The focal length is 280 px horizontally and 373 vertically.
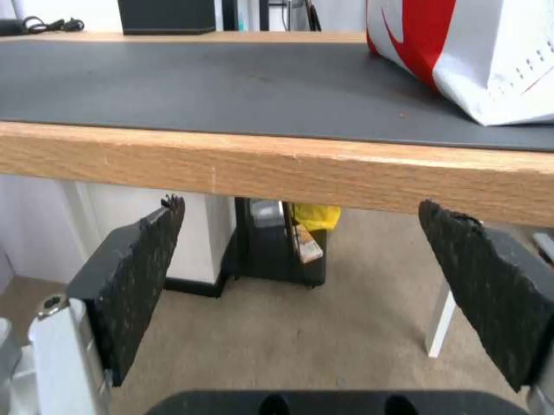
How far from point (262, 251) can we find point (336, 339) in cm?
44.1

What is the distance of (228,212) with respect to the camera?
1.270 meters

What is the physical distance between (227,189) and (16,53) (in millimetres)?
533

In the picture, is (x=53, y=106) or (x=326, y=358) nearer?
(x=53, y=106)

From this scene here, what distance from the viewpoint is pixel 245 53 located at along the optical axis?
444 millimetres

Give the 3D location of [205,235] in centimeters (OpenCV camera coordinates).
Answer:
(-28.3, 7.8, 108.9)

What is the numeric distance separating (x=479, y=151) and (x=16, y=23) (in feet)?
3.340

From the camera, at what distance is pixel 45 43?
58.1cm

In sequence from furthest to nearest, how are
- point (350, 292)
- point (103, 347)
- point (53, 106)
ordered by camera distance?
1. point (350, 292)
2. point (53, 106)
3. point (103, 347)

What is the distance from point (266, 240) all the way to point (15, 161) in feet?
3.778

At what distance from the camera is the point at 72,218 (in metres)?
1.086

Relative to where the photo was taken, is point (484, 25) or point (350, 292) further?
point (350, 292)

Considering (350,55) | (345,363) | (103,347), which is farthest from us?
(345,363)

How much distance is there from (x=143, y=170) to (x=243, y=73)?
0.180 metres

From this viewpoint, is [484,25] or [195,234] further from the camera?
[195,234]

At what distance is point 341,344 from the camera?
101.2 centimetres

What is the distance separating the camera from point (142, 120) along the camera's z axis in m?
0.211

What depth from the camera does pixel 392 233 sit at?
1.493m

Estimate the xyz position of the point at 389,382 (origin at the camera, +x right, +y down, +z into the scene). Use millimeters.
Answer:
(363, 428, 917)

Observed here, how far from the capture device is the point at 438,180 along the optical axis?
0.155 metres

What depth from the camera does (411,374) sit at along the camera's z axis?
936mm

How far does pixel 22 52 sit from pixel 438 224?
65.8 centimetres

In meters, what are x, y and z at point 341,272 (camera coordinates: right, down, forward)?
(0.288, 0.217, 1.275)
